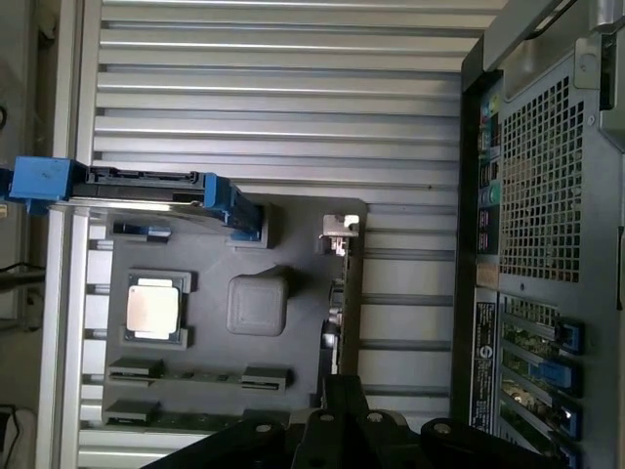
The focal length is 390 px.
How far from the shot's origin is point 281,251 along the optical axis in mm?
333

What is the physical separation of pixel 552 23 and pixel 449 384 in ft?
0.93

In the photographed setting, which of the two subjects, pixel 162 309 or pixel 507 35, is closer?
pixel 507 35

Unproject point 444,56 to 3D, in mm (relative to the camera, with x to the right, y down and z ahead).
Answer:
(119, -164, 341)

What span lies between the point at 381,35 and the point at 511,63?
0.393 feet

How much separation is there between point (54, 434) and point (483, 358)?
377 mm

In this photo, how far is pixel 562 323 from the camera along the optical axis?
200 mm

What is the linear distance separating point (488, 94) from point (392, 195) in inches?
4.34

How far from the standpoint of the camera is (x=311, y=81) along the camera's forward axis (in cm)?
34.3

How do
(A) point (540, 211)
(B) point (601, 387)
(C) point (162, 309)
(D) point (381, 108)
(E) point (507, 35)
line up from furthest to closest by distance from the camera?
(D) point (381, 108) > (C) point (162, 309) > (E) point (507, 35) > (A) point (540, 211) > (B) point (601, 387)

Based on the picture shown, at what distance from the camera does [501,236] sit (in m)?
0.28

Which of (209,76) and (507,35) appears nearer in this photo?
(507,35)

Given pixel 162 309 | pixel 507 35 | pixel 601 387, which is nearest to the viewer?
pixel 601 387

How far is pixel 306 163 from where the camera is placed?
34.2 cm

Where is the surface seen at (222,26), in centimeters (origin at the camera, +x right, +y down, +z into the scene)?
(-8.1, -19.2, 34.5)

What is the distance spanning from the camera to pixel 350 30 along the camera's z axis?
34.3 centimetres

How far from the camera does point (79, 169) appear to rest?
18.5 centimetres

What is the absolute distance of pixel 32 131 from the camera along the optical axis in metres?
1.11

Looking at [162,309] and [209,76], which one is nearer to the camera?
[162,309]

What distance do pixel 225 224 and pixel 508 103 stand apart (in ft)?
0.71

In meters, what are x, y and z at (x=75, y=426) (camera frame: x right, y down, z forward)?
(-0.208, 0.165, 0.335)

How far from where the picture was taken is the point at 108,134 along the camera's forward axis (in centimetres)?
34.7

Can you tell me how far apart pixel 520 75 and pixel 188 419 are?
0.37 meters
